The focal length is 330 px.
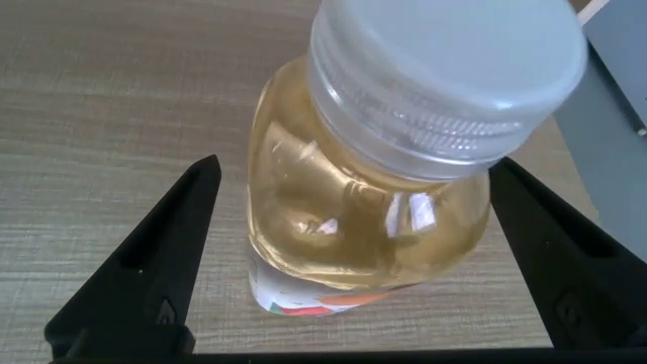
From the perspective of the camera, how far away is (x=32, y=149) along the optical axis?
205 mm

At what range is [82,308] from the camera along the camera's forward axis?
6.5 centimetres

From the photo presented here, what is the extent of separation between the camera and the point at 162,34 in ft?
0.86

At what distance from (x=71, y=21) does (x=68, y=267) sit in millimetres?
190

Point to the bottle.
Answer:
[374, 222]

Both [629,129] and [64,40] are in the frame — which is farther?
[629,129]

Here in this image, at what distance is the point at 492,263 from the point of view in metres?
0.24

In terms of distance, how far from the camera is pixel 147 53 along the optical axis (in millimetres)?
254

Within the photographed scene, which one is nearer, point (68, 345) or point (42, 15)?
point (68, 345)

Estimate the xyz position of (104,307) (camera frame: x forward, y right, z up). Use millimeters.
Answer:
(65, -44, -26)

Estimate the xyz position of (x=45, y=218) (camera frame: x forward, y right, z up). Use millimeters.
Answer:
(190, -163, -22)

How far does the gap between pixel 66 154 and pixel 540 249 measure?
25.7cm

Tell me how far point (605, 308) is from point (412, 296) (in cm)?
15.7

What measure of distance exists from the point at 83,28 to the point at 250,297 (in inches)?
9.45

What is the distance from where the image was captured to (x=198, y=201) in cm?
10.1

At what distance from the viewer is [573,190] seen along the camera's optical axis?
285 millimetres

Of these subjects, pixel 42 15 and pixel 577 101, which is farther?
pixel 577 101

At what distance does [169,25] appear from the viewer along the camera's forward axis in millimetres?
269
